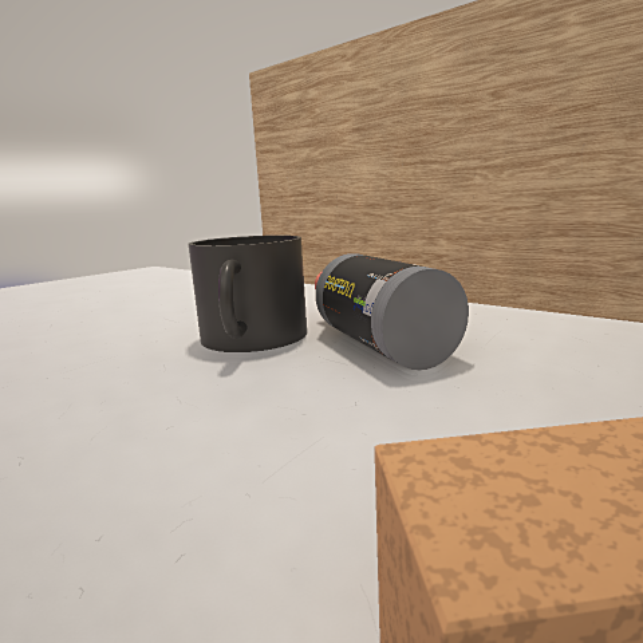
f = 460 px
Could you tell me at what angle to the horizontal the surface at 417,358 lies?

90 degrees.

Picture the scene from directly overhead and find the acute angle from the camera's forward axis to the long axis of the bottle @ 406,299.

22 degrees.

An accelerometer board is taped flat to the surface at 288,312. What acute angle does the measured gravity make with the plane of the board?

0 degrees.

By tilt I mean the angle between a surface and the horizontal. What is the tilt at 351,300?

74 degrees.

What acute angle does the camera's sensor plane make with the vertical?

15 degrees.

